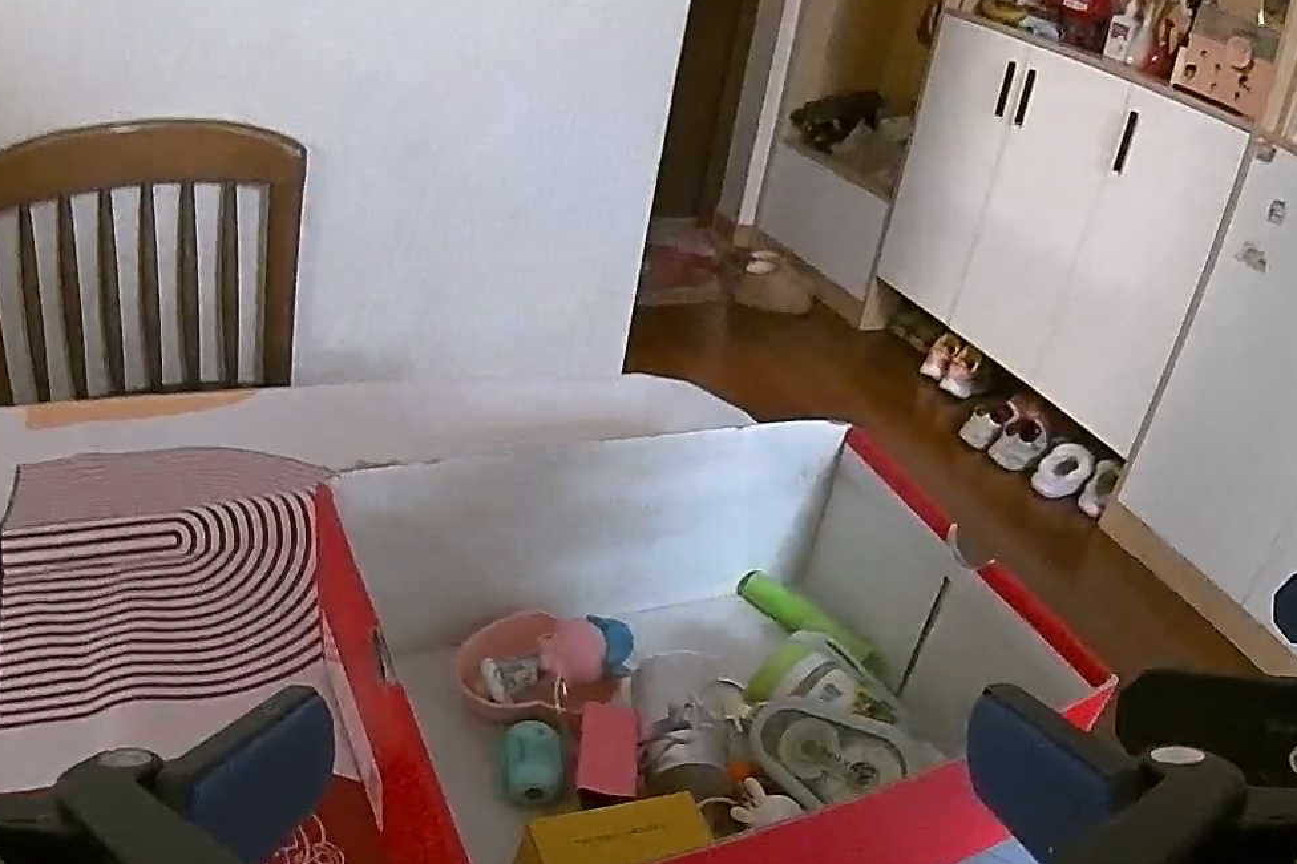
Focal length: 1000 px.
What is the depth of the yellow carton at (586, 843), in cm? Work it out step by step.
Physical size: about 7.7 cm
Endpoints: (513, 857), (706, 822)
Size in pixels = sqrt((706 - 513)^2 + (857 - 822)^2) = 196 px
Depth = focal length * physical size / size in pixels = 1000 * 7.7 / 196 = 39.3 cm
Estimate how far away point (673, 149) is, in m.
3.14
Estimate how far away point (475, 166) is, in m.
1.29
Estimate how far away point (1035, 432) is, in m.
2.32
